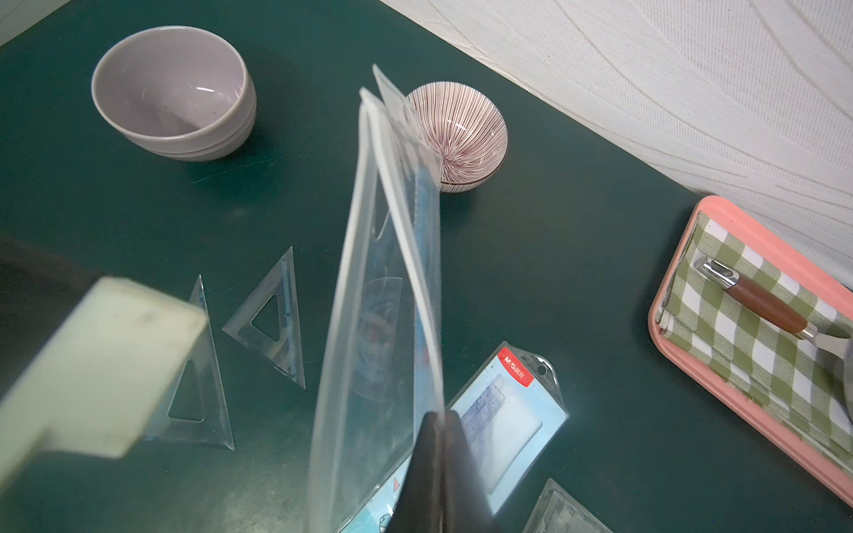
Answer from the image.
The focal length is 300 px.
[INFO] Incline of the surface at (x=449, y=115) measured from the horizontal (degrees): 52°
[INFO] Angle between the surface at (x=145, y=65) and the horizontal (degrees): 62°
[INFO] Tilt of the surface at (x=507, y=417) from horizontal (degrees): 3°
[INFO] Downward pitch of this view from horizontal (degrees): 71°
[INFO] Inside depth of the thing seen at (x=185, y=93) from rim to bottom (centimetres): 5.8 cm
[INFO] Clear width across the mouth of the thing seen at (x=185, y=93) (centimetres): 10.3 cm
